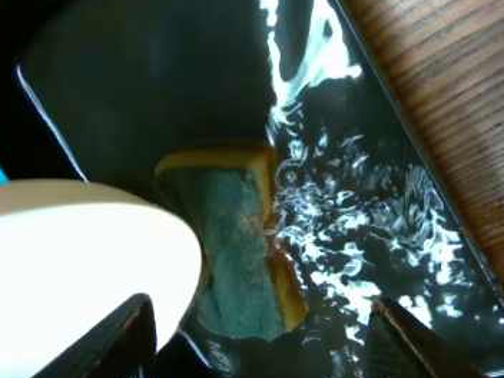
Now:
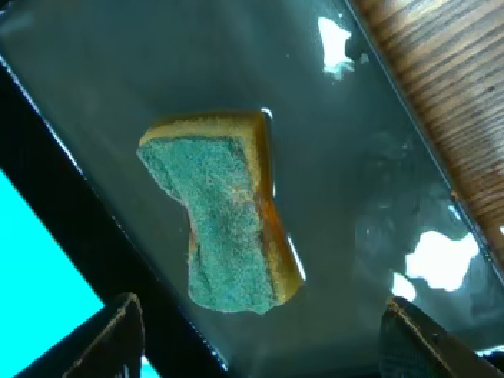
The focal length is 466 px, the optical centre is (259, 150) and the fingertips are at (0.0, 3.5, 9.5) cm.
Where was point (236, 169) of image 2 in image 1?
[249, 199]
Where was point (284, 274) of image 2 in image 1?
[292, 301]
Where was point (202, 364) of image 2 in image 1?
out of view
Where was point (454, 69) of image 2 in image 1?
[462, 105]
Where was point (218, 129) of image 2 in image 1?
[232, 160]
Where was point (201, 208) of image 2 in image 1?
[213, 236]
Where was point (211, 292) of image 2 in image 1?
[220, 318]
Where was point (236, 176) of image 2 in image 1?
[248, 206]
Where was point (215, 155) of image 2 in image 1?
[228, 185]
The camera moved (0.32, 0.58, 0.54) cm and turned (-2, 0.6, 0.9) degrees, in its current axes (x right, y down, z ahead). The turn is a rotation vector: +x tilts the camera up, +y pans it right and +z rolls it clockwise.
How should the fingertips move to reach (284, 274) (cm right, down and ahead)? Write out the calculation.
In image 1: (292, 301)
Lens distortion: small
Corrected for the turn = (292, 301) rotated by (2, -0.6, -0.9) degrees = (289, 283)
Disparity in y = 283 − 274 = 9 px, too small to triangulate
Depth by eye ≈ 21.8 cm
Right of the camera = (x − centre x) × depth / focal length = (284 − 259) × 21.8 / 466 = 1.2 cm
Down from the camera = (y − centre y) × depth / focal length = (274 − 150) × 21.8 / 466 = 5.8 cm
Offset = (right, down, depth) − fingertips = (1.2, 5.8, 21.8) − (0.0, 3.5, 9.5) = (1.2, 2.3, 12.3) cm
Would the fingertips close on that exact spot? no
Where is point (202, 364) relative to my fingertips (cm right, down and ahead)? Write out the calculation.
In image 1: out of view, so can't triangulate
Depth by eye ≈ 27.6 cm
Right of the camera = (x − centre x) × depth / focal length = (202 − 259) × 27.6 / 466 = -3.4 cm
Down from the camera = (y − centre y) × depth / focal length = (364 − 150) × 27.6 / 466 = 12.7 cm
Offset = (right, down, depth) − fingertips = (-3.4, 12.7, 27.6) − (0.0, 3.5, 9.5) = (-3.4, 9.2, 18.1) cm
Would the fingertips close on that exact spot? no
